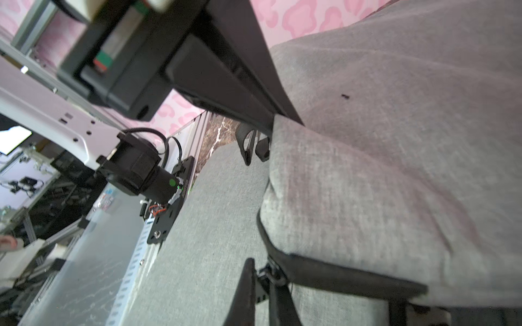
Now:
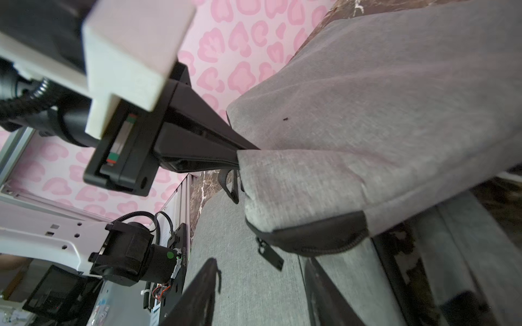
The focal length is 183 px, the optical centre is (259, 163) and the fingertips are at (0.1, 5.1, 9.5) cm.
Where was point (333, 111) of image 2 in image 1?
[414, 116]
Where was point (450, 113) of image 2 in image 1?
out of view
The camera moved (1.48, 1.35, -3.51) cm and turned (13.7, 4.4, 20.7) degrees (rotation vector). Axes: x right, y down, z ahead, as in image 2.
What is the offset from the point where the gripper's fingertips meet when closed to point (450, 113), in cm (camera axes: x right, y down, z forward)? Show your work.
Same point in image 1: out of view, so can't triangulate
Depth by eye ≈ 10.7 cm
Right of the camera = (x - centre x) · depth / focal length = (450 - 259) · 10.7 / 183 = 11.2 cm
Down from the camera = (y - centre y) · depth / focal length = (113 - 163) · 10.7 / 183 = -2.9 cm
Offset = (right, down, depth) - fingertips = (11.2, -2.9, 10.7) - (0.1, 5.1, 9.5) = (11.1, -8.0, 1.2) cm
Between the fingers? no
